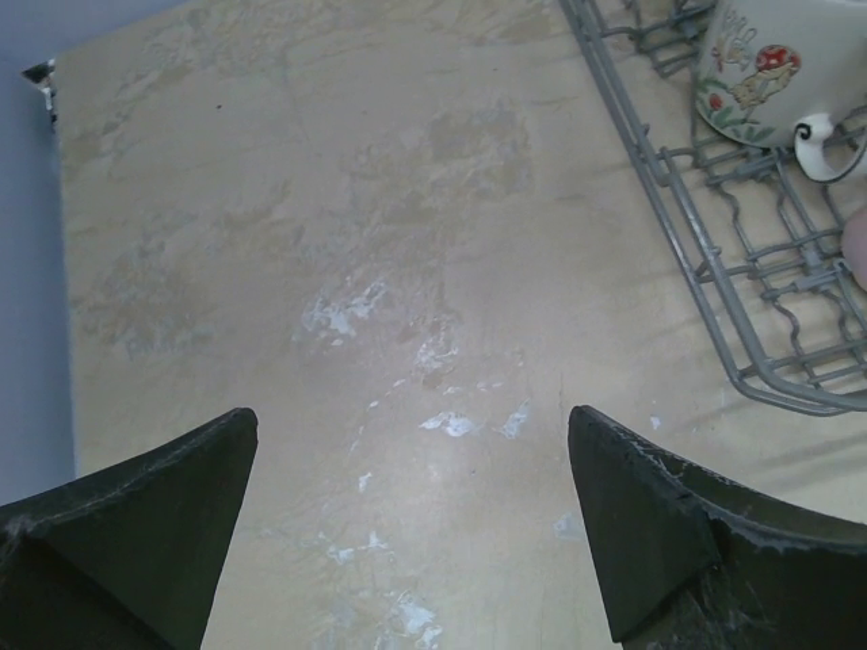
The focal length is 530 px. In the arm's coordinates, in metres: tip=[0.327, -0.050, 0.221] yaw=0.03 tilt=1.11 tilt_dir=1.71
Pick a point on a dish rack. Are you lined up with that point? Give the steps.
Dish rack: at (778, 298)
Going straight down, the gripper lands at: (489, 450)
Offset right in the picture ≈ 0.185 m
Offset up in the picture ≈ 0.089 m
Picture right, in the arm's axes = (cos(yaw), sin(yaw)) = (cos(0.03), sin(0.03)) = (1.000, 0.030)
Picture up, in the arm's axes = (-sin(yaw), cos(yaw)) = (-0.030, 1.000)
Move = offset right × picture right + offset up × picture up = 0.185 × (1.000, 0.030) + 0.089 × (-0.030, 1.000) = (0.182, 0.095) m
Target = tip + move = (0.327, -0.050) + (0.182, 0.095) = (0.509, 0.045) m
Distance to move = √(0.182² + 0.095²) = 0.205 m
Lined up (within 0.02 m)? 0.205 ≥ 0.02, so no
